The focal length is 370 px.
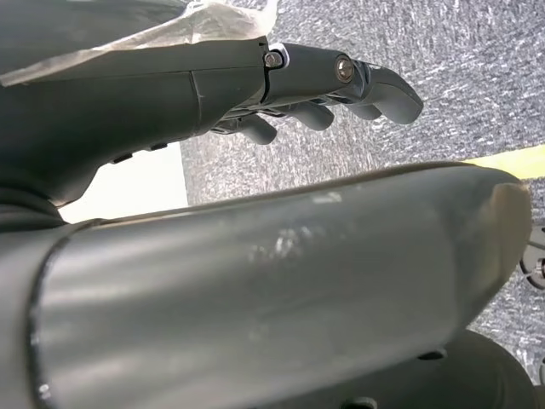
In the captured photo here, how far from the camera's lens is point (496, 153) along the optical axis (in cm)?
57.8

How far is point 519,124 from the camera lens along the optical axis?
0.544 metres

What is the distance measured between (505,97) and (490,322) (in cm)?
39.2

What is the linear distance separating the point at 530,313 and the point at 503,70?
1.324ft

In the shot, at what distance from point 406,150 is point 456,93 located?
0.474 ft

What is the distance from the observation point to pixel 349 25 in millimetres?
845

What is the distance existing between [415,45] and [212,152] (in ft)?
3.165

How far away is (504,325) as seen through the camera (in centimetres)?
60.5

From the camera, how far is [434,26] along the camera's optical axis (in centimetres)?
65.9

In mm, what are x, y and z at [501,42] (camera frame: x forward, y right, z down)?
(559, 372, -264)

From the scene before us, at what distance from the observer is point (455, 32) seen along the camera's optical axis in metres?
0.626

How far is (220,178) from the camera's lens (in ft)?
4.729

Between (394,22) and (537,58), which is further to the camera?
(394,22)

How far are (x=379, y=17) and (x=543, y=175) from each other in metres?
0.471

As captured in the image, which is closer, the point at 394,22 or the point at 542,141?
the point at 542,141

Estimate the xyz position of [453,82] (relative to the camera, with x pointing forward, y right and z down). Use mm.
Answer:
(633, 327, -221)

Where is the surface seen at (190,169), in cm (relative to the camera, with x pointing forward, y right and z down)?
(168.5, -36.4, -15.5)

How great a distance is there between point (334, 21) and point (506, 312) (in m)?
0.741

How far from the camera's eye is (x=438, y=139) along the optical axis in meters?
0.665

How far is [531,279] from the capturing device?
545 millimetres
